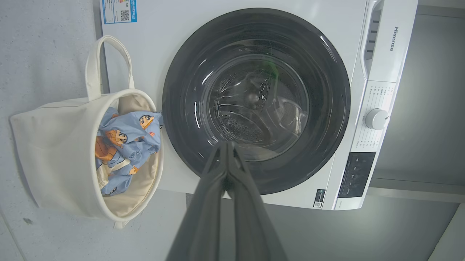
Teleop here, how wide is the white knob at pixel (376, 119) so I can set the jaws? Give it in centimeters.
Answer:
6.1 centimeters.
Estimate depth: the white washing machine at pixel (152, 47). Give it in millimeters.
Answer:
522 millimeters.
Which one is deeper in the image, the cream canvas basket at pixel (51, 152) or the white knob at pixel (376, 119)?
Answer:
The white knob.
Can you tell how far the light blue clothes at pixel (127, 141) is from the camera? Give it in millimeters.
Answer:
424 millimeters.
